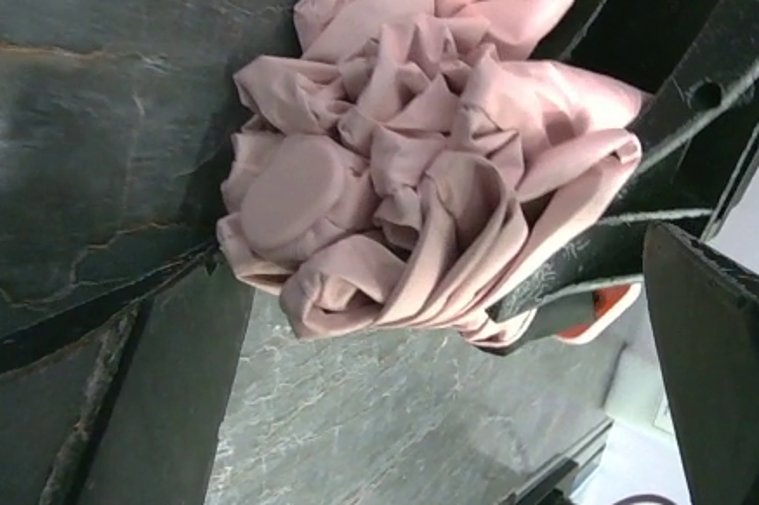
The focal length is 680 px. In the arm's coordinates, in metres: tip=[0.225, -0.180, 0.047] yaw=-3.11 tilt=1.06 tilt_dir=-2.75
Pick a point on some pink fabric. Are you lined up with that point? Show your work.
Pink fabric: pixel (417, 163)
Going straight down, the gripper lands at: (447, 247)
Offset right in the picture ≈ -0.010 m
Offset up in the picture ≈ 0.027 m
Picture right, in the arm's axes = (cos(yaw), sin(yaw)) = (cos(-3.11), sin(-3.11)) = (-1.000, -0.032)
Picture up, in the arm's axes = (-sin(yaw), cos(yaw)) = (0.032, -1.000)
Move = offset right · picture right + offset up · picture up = -0.010 · (-1.000, -0.032) + 0.027 · (0.032, -1.000) = (0.011, -0.027) m
Target = tip + move = (0.225, -0.180) + (0.011, -0.027) = (0.236, -0.207) m
Length of the move = √(0.011² + (-0.027)²) = 0.029 m
Lined up (within 0.02 m)? 0.029 ≥ 0.02, so no
